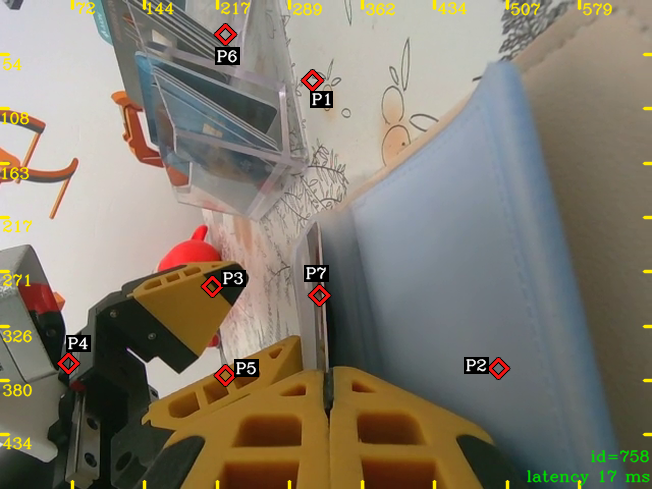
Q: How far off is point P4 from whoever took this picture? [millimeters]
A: 194 mm
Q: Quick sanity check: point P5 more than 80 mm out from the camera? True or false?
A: True
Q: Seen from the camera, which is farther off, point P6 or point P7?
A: Point P6
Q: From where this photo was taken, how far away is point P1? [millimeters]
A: 136 mm
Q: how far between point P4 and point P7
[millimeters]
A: 154 mm
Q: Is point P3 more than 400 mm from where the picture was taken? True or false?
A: False
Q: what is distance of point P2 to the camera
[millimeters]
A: 67 mm
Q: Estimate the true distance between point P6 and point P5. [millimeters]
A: 127 mm
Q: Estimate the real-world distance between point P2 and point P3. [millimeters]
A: 201 mm
